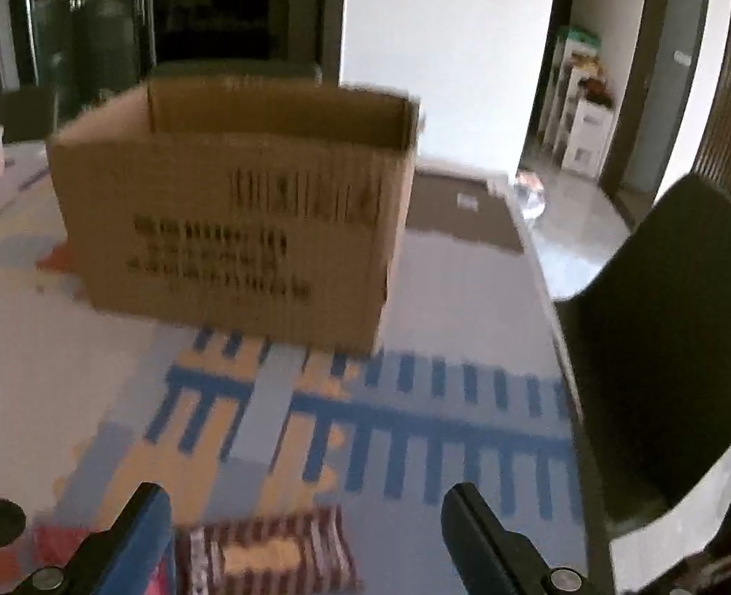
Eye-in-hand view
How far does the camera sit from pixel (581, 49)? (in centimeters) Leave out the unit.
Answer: 312.3
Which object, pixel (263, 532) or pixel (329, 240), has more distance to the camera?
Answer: pixel (329, 240)
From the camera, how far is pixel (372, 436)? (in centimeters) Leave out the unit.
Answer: 26.2
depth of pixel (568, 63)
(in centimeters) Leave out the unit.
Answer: 315.6
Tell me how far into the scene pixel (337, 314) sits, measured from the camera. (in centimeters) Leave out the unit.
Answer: 28.5
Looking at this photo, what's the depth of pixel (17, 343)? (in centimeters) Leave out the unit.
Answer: 27.8
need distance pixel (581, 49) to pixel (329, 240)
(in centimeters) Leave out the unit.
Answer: 407.5
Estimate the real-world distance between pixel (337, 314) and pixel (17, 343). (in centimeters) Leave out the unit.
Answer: 25.9
